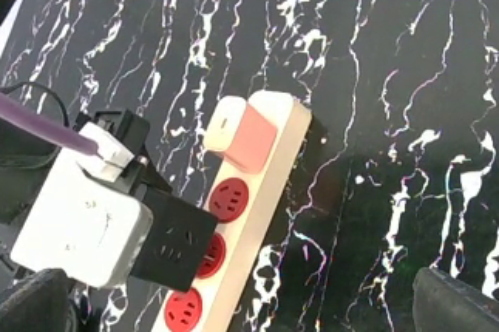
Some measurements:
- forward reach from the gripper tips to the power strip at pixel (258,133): 24.4 cm
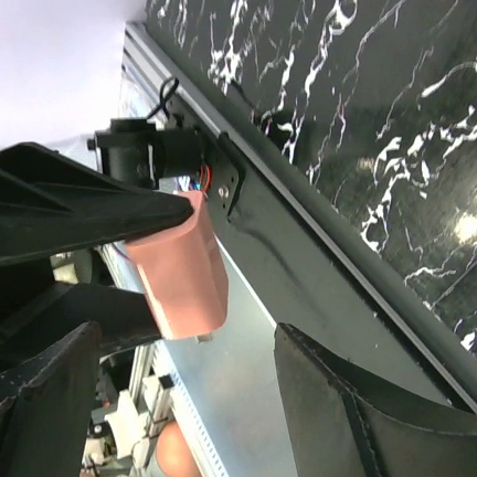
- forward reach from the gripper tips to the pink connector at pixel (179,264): 1.6 cm
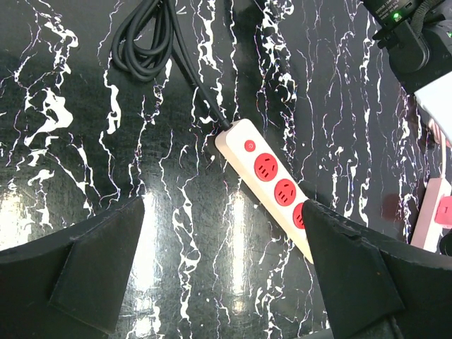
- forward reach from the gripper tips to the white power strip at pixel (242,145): 15.9 cm
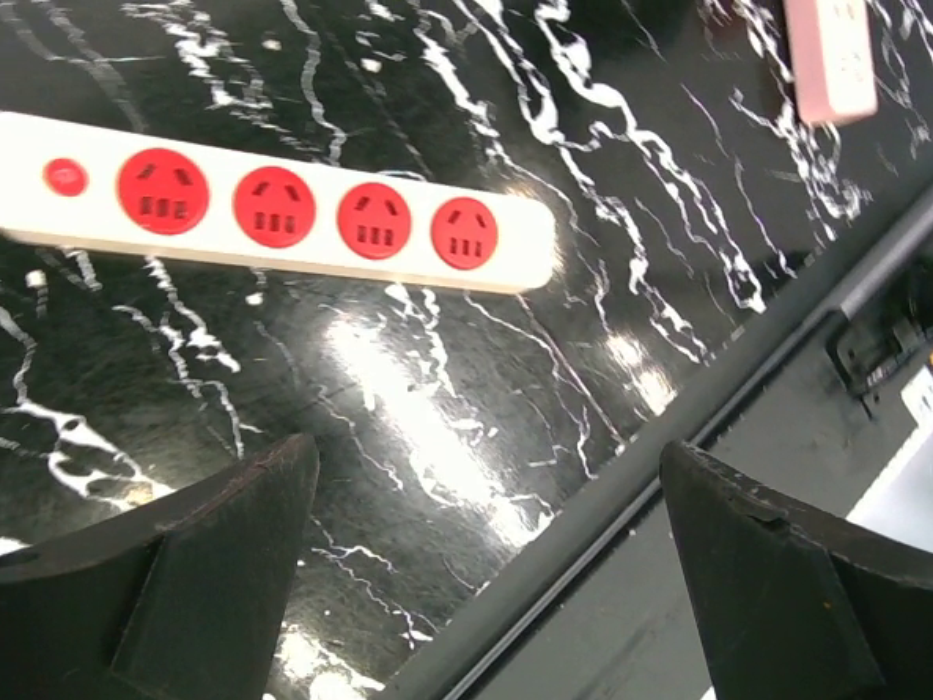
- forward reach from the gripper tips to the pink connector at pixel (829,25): 35.0 cm
